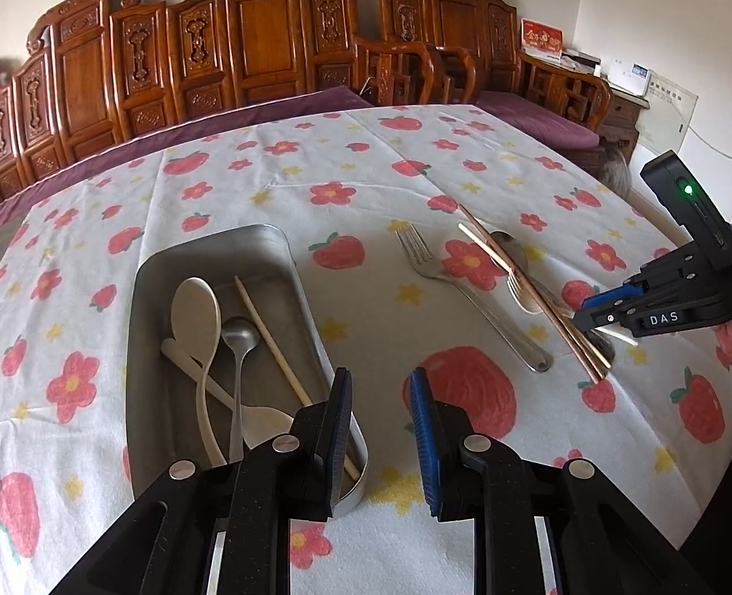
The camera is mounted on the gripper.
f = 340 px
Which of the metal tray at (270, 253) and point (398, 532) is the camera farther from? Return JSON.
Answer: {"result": "metal tray at (270, 253)"}
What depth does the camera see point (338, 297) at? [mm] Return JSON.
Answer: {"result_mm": 279}
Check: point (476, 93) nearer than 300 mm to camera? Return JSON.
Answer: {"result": false}
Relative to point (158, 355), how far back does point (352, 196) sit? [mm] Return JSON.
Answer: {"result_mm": 164}
